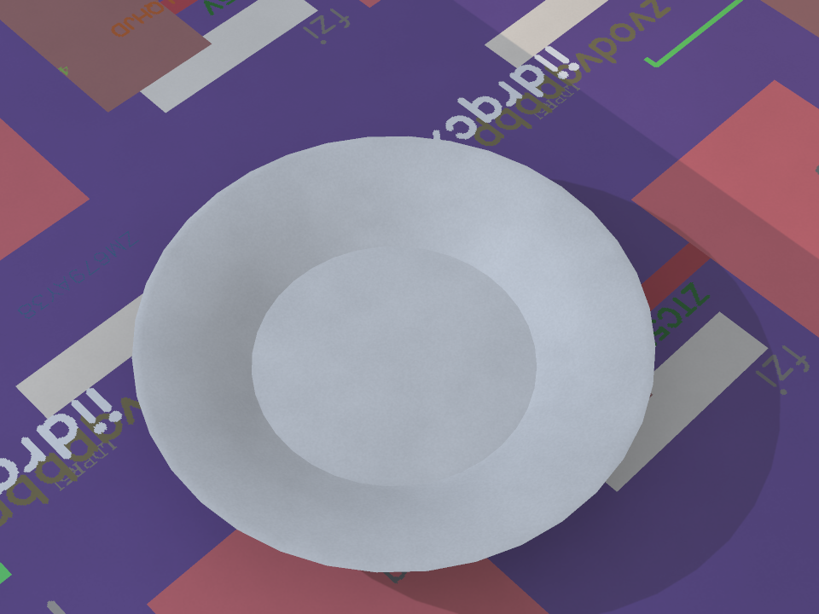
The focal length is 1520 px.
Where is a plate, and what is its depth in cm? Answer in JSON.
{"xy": [393, 354], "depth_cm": 47.0}
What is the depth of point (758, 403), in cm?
46.5
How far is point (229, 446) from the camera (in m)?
0.442
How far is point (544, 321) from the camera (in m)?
0.474
